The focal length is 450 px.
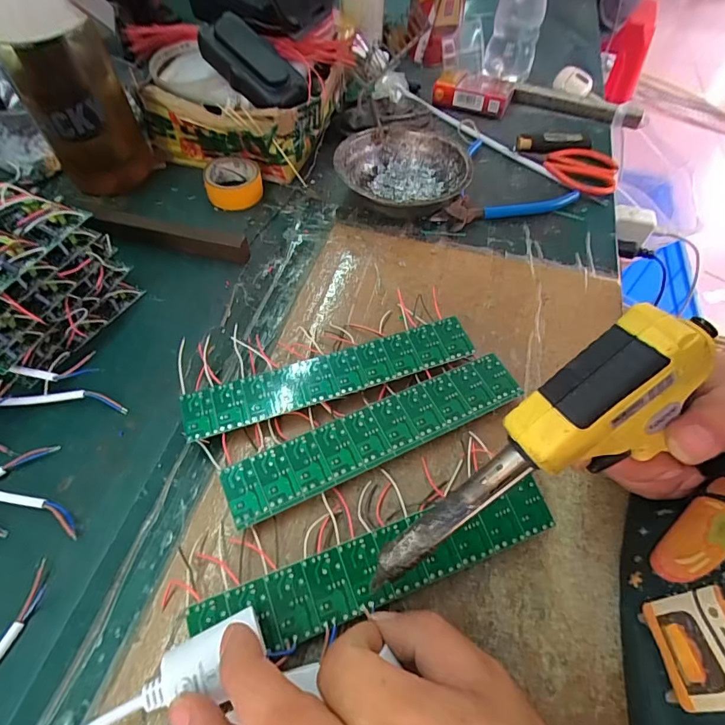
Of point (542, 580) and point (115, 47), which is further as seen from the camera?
point (115, 47)

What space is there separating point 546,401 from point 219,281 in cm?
29.0

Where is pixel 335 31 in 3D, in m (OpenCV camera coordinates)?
(-0.030, -0.366, 0.497)

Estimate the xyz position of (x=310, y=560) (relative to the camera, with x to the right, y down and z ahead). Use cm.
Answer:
(-2.8, 10.6, 24.1)

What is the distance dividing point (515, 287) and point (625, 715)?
0.290m

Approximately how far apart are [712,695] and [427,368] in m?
0.213

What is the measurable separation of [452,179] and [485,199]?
41 millimetres

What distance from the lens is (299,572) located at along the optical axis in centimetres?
23.9

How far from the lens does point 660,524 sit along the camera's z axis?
0.824ft

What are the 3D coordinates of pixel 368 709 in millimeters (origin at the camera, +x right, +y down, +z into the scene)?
(2, 125, 162)

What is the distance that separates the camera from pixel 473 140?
20.21 inches

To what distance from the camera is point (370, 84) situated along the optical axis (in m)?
0.524

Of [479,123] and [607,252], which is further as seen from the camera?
[479,123]

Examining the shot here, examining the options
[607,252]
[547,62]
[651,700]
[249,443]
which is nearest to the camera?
[651,700]

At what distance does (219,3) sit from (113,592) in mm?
535

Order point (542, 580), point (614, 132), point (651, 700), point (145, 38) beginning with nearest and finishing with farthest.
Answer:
point (651, 700) → point (542, 580) → point (145, 38) → point (614, 132)

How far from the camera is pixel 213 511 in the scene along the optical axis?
0.893 ft

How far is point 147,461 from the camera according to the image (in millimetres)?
293

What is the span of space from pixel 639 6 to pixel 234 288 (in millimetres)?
2235

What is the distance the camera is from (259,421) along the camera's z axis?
0.966 ft

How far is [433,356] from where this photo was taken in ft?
1.050

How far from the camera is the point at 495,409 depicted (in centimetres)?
30.7

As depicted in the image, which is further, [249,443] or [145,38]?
[145,38]
